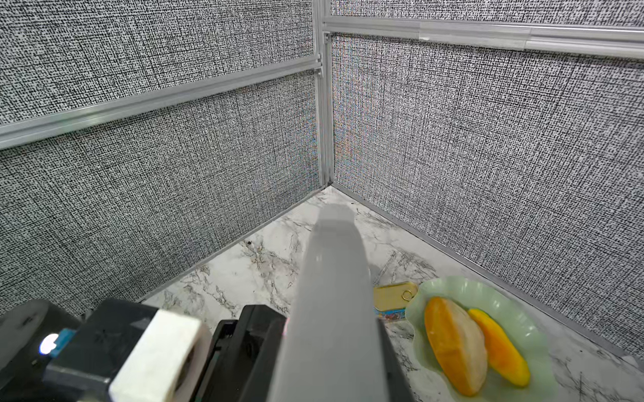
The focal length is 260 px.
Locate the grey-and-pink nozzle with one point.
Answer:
(327, 306)

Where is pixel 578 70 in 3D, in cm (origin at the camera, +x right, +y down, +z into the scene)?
(39.8, -18.8, 38.1)

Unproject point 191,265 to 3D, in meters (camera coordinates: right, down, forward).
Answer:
(-0.370, 0.171, 0.740)

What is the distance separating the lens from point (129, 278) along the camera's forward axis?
0.637 meters

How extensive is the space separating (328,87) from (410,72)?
27.3 cm

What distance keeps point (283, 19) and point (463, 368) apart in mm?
780

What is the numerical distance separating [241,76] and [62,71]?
1.017ft

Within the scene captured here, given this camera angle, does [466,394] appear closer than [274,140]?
Yes

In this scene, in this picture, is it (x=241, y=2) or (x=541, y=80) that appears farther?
(x=241, y=2)

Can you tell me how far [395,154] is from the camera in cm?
70.6

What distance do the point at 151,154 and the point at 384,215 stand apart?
0.630 metres

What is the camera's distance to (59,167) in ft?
1.549

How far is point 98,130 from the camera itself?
0.487 m

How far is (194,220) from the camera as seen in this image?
0.692 meters

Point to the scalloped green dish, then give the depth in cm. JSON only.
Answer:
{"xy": [525, 327], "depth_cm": 46.4}

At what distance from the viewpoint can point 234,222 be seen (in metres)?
0.780

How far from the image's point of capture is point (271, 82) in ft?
2.225

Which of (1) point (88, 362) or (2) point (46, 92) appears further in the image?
(2) point (46, 92)

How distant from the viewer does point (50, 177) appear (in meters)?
0.470
